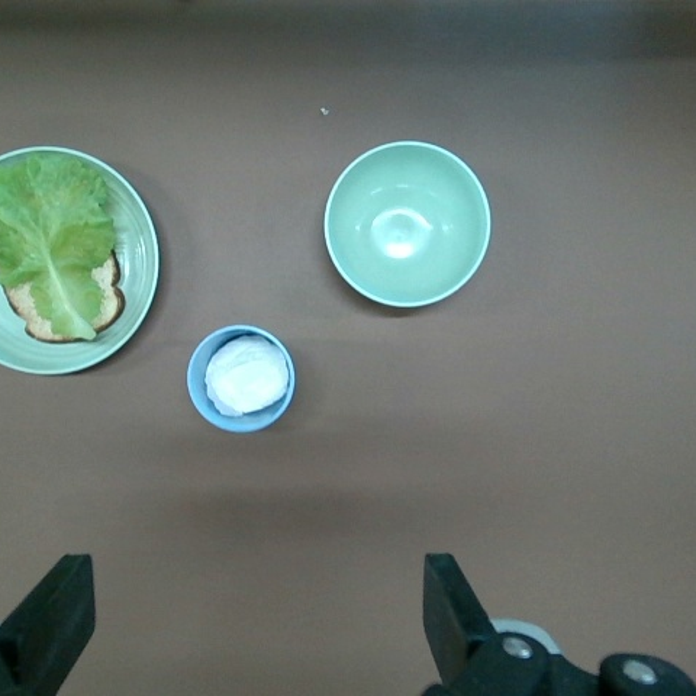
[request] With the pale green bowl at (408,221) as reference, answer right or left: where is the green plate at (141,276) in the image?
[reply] left
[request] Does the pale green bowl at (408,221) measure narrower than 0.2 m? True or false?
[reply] true
